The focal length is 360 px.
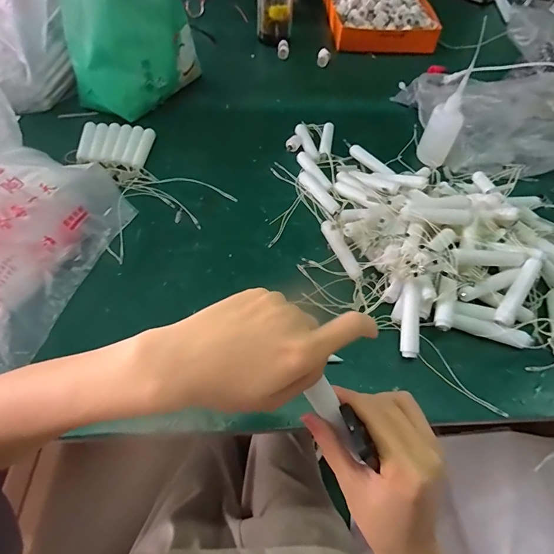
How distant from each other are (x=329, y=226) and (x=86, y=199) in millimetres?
314

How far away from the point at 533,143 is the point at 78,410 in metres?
0.711

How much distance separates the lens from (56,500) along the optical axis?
60.7cm

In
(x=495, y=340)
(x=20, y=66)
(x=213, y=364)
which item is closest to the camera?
(x=213, y=364)

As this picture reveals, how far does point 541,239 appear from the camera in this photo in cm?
46.2

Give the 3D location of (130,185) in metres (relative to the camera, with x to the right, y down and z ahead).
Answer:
(-0.221, -0.138, 0.545)

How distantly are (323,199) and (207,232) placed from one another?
0.583ft

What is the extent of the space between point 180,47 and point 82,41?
153mm

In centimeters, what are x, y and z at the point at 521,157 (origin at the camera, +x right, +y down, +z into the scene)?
(39.6, -19.4, 58.2)

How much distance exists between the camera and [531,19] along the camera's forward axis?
59.9cm

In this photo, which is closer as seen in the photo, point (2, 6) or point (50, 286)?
point (50, 286)

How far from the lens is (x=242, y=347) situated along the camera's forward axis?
0.206m

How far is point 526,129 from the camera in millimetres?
588

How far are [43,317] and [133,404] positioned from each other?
10.80 inches

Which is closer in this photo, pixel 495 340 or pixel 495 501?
pixel 495 340

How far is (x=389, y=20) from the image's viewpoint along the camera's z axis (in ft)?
2.640

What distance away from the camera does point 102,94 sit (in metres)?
0.615

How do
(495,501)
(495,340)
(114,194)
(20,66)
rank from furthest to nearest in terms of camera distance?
(20,66), (495,501), (114,194), (495,340)

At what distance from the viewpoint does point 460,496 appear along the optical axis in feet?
1.986

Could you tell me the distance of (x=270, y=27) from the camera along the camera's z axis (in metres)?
0.813

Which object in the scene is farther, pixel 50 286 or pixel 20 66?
pixel 20 66

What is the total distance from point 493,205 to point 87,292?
52.8cm

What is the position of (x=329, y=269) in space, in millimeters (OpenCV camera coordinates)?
(68, -10, 464)
